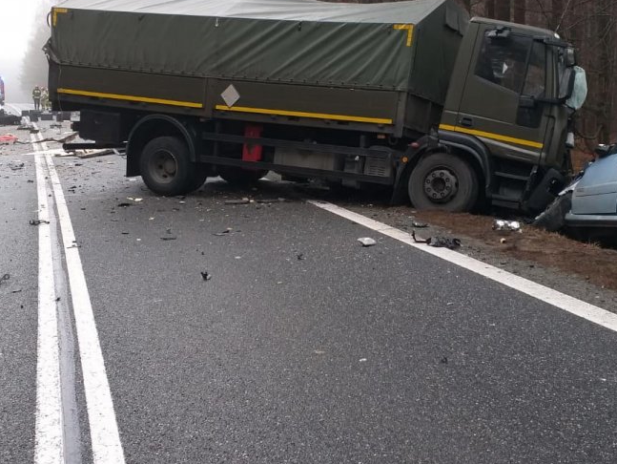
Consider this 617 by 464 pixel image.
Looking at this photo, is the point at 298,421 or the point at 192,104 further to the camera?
the point at 192,104

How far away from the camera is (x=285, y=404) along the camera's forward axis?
12.7 ft

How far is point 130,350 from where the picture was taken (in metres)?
4.73

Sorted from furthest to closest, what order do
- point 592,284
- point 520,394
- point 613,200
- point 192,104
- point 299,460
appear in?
point 192,104
point 613,200
point 592,284
point 520,394
point 299,460

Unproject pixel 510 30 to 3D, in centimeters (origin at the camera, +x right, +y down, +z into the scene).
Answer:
(247, -247, 878)

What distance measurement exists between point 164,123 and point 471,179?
477 centimetres

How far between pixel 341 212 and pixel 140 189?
406 cm

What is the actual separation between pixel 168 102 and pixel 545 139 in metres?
5.43

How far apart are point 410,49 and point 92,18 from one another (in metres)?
5.04

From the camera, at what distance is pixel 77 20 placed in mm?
11289

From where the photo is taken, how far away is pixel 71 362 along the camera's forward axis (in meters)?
4.55

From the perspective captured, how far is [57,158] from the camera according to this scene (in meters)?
17.9

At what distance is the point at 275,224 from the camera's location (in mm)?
8979

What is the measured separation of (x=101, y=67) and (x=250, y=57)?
2465mm

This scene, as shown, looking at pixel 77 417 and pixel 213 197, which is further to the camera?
pixel 213 197

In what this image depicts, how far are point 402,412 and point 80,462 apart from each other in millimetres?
1497

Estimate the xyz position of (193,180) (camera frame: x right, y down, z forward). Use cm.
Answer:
(-173, -78, 1127)

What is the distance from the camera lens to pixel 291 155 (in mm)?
10489

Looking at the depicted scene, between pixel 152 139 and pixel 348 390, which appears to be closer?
pixel 348 390

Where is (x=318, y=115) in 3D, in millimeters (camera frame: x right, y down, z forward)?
(146, -1600, 10046)

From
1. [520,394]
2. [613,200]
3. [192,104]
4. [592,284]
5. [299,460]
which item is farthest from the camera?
[192,104]

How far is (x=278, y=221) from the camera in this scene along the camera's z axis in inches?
361

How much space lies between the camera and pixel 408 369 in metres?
4.30
